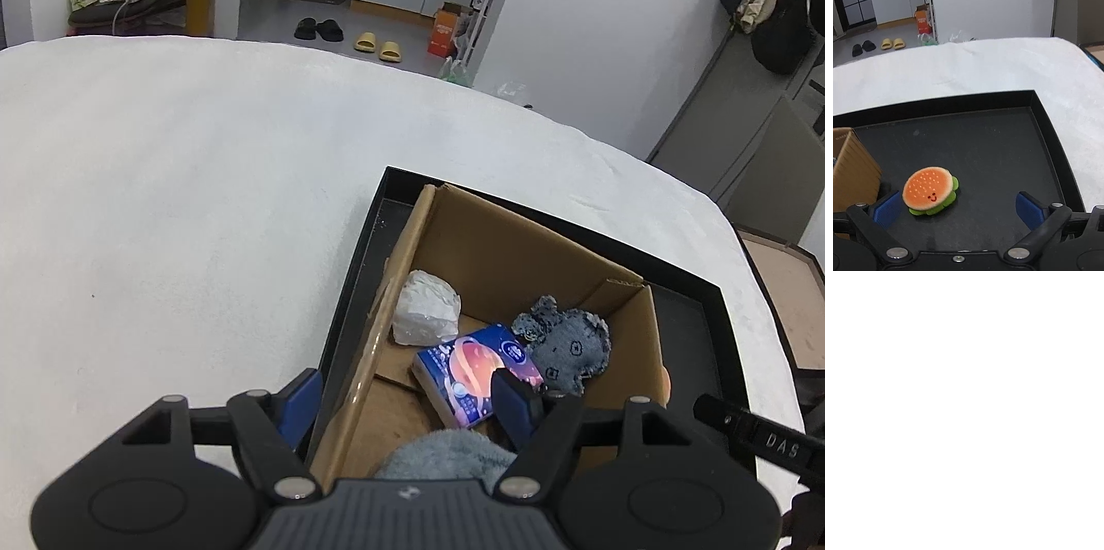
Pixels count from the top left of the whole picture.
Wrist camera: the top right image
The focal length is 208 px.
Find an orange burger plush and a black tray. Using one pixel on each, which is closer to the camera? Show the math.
Orange burger plush: pixel (929, 190), depth ≈ 21.0 cm
Black tray: pixel (1008, 141), depth ≈ 28.2 cm
Compare the depths: 21.0 < 28.2
Closer: orange burger plush
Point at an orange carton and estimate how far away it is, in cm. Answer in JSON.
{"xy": [924, 21], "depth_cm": 177.3}
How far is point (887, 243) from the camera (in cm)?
6.1
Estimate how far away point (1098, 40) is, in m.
0.540
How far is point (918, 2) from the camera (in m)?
2.061
